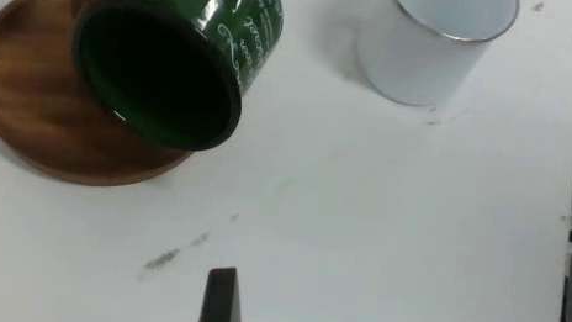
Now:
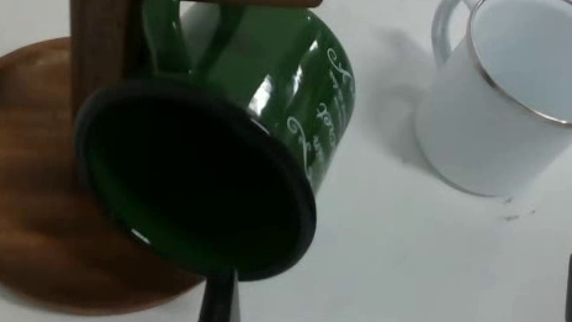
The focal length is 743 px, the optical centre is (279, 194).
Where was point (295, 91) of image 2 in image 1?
[228, 8]
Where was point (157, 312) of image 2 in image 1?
[143, 186]
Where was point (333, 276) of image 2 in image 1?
[283, 165]
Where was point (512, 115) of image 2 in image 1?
[418, 34]
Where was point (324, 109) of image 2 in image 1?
[250, 21]
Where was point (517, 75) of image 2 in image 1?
[438, 6]
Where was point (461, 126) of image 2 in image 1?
[386, 46]
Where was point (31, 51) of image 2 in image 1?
out of view
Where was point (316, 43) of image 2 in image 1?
out of view
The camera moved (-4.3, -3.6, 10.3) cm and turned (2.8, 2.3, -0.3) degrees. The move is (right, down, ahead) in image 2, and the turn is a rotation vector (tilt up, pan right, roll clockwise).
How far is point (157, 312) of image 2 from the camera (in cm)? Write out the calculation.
Same point in image 1: (143, 186)
Lens distortion: small
With the camera's turn undone = (143, 186) rotated by (-2.8, -2.3, 0.3) degrees = (112, 222)
Parallax in y = 222 - 312 = -90 px
Pixels from centre = 222 - 194 = 28 px
Depth = (focal length * move down - pixels from centre * move ahead) / parallax = (743 * (-3.6) - 28 * 10.3) / (-90) = (-2674.8 - 288.4) / (-90) = -2963.2 / (-90) = 32.9 cm
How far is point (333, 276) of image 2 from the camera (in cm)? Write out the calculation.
Same point in image 1: (283, 165)
Lens distortion: small
With the camera's turn undone = (283, 165) rotated by (-2.8, -2.3, 0.3) degrees = (253, 201)
Parallax in x = 253 - 333 = -80 px
Pixels from centre = 253 - 279 = -26 px
Depth = (focal length * move right - pixels from centre * move ahead) / parallax = (743 * (-4.3) - (-26) * 10.3) / (-80) = (-3194.9 - (-267.8)) / (-80) = -2927.1 / (-80) = 36.6 cm
